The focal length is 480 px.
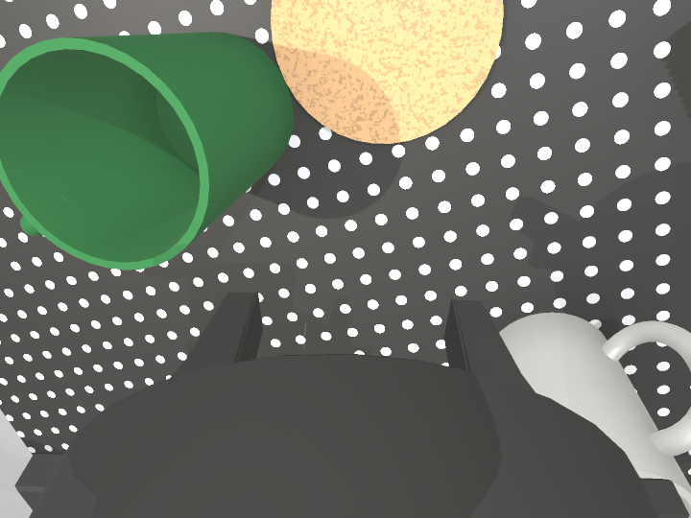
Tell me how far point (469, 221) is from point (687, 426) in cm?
12.7

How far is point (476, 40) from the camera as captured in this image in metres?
0.21

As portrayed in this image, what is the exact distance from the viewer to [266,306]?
0.979ft

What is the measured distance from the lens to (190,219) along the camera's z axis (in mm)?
203

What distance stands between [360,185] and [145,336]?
0.18m

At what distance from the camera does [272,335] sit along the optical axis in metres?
0.31

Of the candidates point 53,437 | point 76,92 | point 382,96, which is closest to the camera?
point 76,92

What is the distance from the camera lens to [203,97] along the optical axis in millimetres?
155

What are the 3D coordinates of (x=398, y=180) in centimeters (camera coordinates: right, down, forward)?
(2.8, -4.1, 25.2)

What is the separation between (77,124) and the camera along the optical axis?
0.19m

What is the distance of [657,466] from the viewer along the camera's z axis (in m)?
0.18

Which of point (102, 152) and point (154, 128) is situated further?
point (154, 128)

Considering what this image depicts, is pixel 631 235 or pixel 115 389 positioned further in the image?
pixel 115 389

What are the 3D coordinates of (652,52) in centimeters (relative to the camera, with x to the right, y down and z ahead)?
(13.3, -9.0, 21.0)

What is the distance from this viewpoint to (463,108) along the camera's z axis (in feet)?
0.75

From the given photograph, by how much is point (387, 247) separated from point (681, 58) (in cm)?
15.8

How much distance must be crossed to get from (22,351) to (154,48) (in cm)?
29.0
